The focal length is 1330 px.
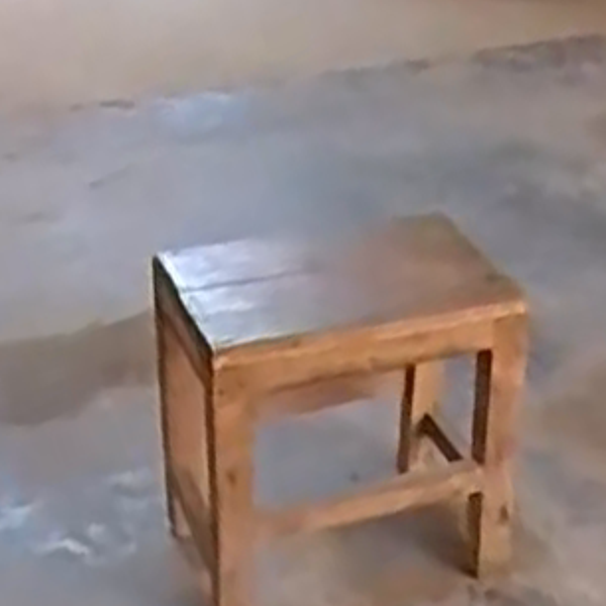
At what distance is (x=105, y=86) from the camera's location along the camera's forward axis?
9.154ft

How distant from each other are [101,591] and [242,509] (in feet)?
0.721

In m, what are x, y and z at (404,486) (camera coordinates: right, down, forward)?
(0.088, 0.157, 1.136)

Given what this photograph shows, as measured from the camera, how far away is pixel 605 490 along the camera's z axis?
131.3cm

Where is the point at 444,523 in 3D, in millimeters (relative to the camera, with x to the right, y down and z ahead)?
(140, 219, 1307)

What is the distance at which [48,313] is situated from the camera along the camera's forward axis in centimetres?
159.4

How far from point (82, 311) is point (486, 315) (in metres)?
0.669

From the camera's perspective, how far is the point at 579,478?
1330mm

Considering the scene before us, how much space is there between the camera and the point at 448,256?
114.7cm

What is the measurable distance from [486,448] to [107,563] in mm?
374

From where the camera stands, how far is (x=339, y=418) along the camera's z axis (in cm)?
126.9

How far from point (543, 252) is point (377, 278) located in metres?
0.807

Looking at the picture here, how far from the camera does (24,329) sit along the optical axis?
1.588 m

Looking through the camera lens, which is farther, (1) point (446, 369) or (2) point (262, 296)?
(1) point (446, 369)

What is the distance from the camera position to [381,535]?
130.4 centimetres

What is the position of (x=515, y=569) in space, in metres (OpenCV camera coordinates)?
(0.193, 0.241, 1.194)

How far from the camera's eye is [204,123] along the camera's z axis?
6.951ft

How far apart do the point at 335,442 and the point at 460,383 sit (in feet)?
0.442

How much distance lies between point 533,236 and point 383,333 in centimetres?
91.2
